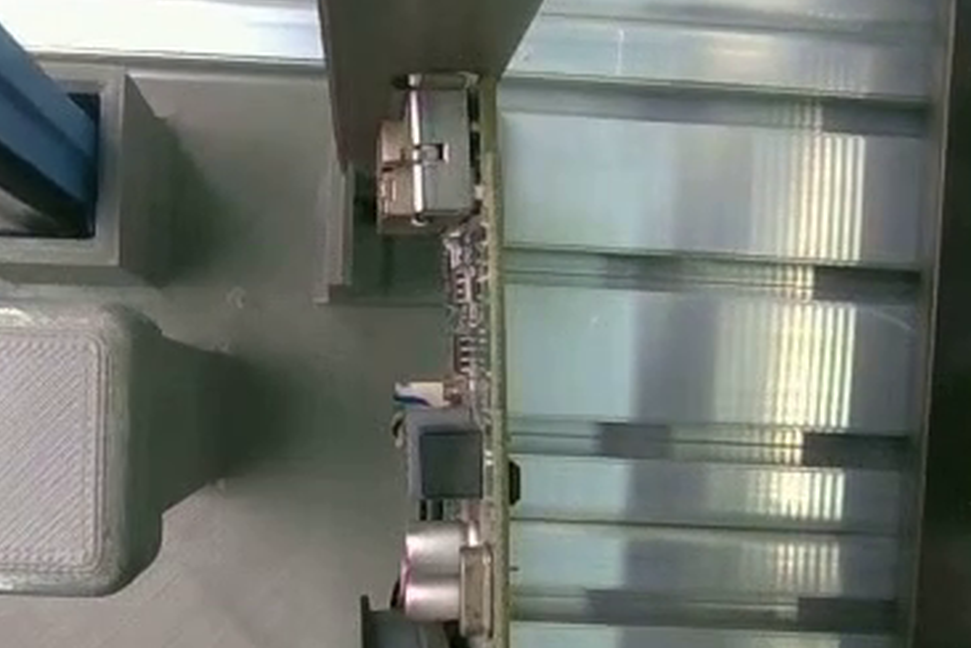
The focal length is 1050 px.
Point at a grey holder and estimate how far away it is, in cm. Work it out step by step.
Pixel: (30, 434)
Edge pixels: (30, 594), (37, 300)
Span in pixels = sqrt((37 - 30)**2 + (594 - 300)**2) = 294 px
Real span ~ 2.7 cm
Depth = focal length * real span / span in pixels = 1050 * 2.7 / 294 = 9.6 cm
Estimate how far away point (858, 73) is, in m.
0.24
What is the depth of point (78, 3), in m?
0.24
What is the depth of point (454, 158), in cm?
12.3
